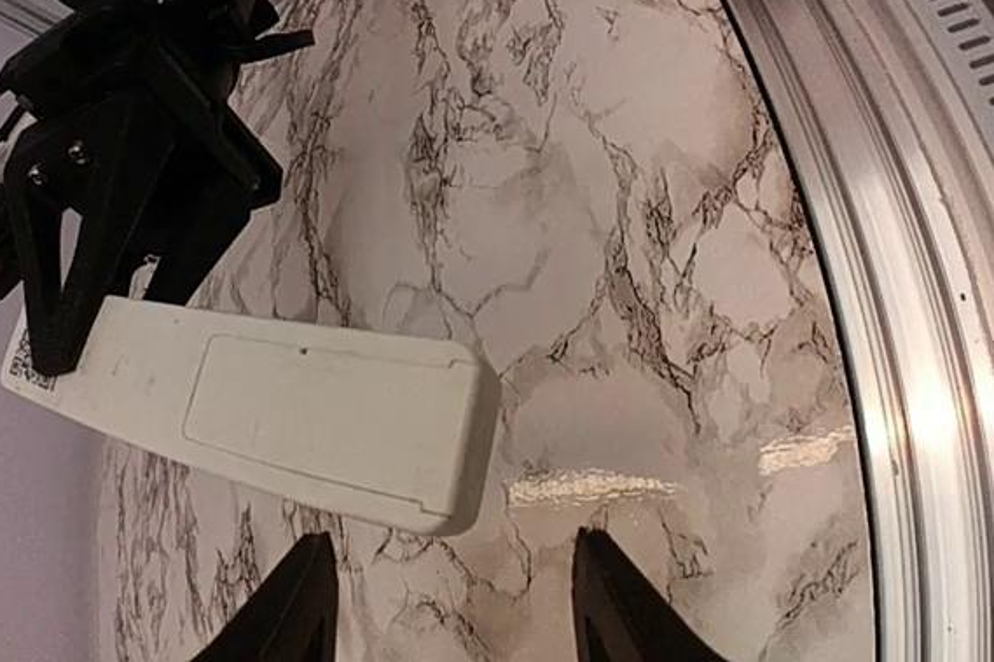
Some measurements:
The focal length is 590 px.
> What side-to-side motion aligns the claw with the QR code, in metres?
0.124 meters to the left
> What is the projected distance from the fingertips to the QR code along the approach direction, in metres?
around 0.049 meters
